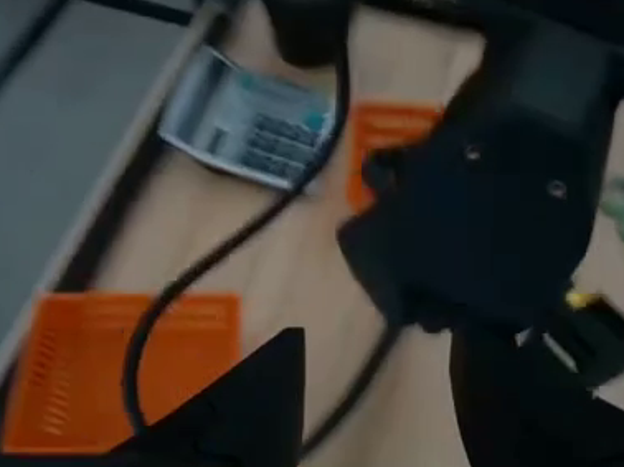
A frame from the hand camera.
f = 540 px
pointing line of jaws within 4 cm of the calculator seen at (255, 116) Nope.
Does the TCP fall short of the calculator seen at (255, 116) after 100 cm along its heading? Nope.
